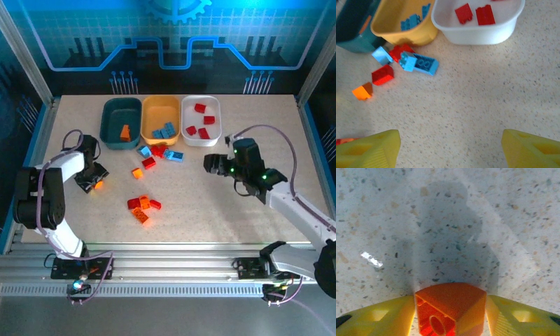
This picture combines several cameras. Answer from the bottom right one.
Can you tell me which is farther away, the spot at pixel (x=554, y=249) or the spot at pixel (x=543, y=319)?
The spot at pixel (x=554, y=249)
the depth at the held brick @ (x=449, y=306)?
Approx. 7 cm
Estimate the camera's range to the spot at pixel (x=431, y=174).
Approx. 7 cm
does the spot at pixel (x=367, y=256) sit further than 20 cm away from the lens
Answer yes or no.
No
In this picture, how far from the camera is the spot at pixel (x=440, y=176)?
Approx. 7 cm
